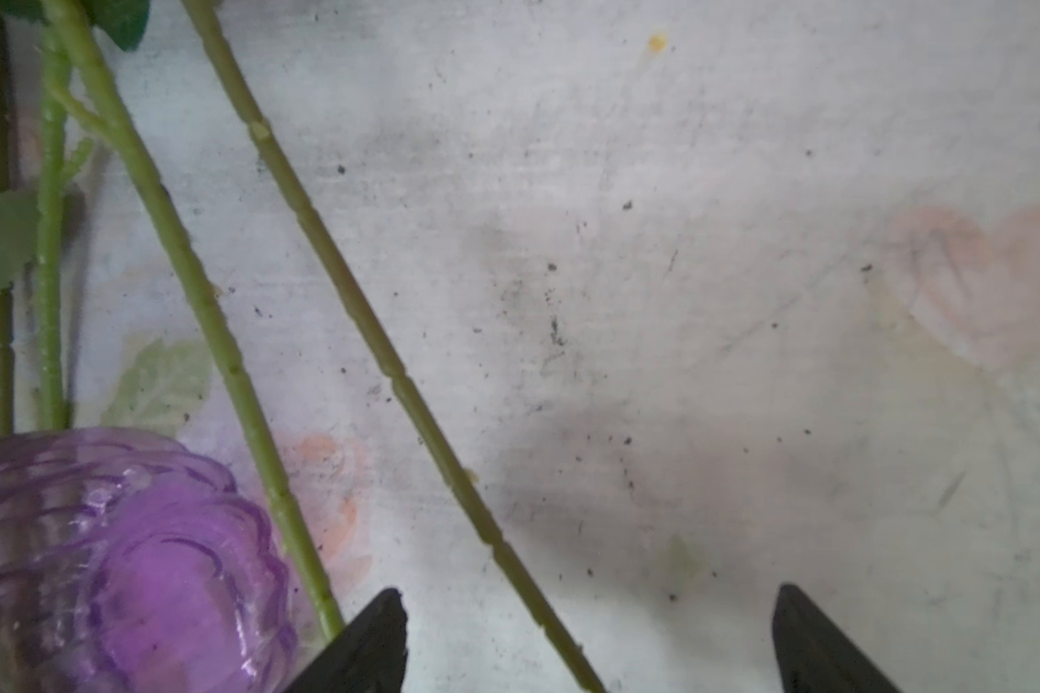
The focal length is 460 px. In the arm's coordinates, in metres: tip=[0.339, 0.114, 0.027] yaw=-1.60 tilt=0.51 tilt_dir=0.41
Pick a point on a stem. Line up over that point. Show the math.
Stem: at (369, 333)
Going straight down, the gripper lands at: (610, 555)
Offset right in the image ≈ -0.071 m
Offset up in the image ≈ 0.052 m
Image right, in the arm's axes = (cos(yaw), sin(yaw)) = (cos(-1.60), sin(-1.60)) = (-0.029, -1.000)
Image up, in the arm's axes = (-sin(yaw), cos(yaw)) = (1.000, -0.029)
Move = offset right × image right + offset up × image up = -0.071 × (-0.029, -1.000) + 0.052 × (1.000, -0.029) = (0.054, 0.069) m
Goal = tip + move = (0.339, 0.114) + (0.054, 0.069) = (0.393, 0.183) m
Distance to move = √(0.054² + 0.069²) = 0.088 m
Lined up already (within 0.02 m)? 0.088 ≥ 0.02, so no
